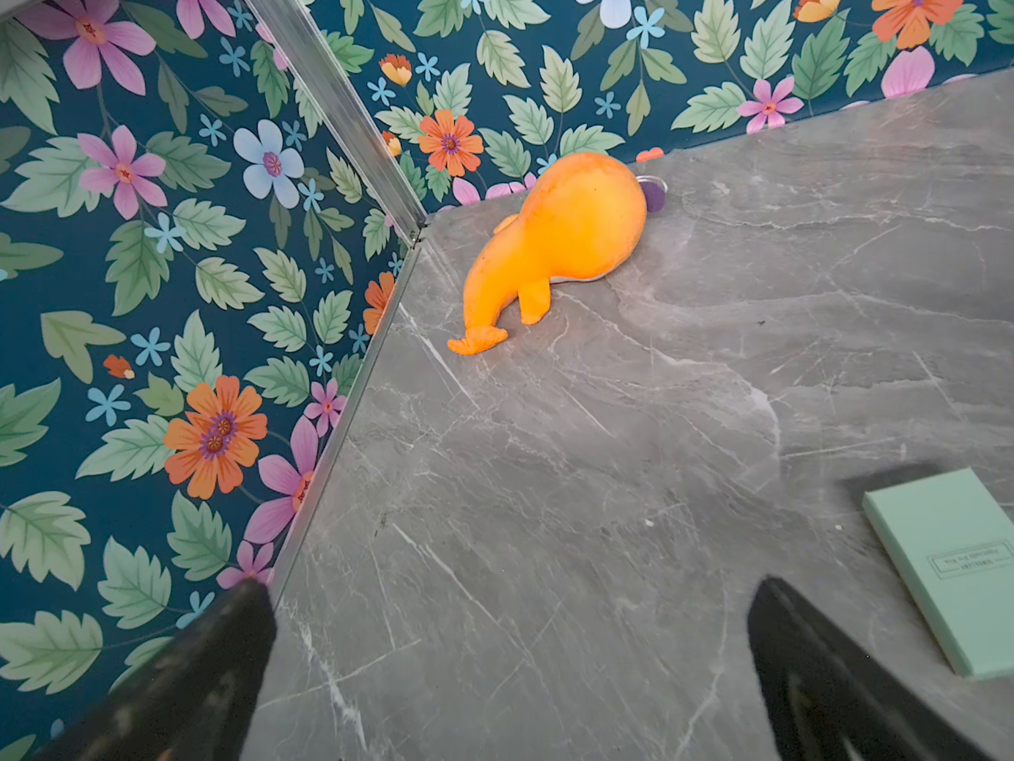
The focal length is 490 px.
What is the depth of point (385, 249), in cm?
70.5
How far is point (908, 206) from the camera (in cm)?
39.9
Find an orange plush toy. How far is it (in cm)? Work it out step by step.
Position in the image: (574, 231)
Edge pixels: (463, 354), (627, 168)
Size in the image = sqrt((627 - 463)^2 + (354 - 168)^2) = 248 px
True size ≈ 22.2 cm
Distance = focal length * true size / size in the image = 490 * 22.2 / 248 = 43.9 cm
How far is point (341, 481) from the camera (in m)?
0.453
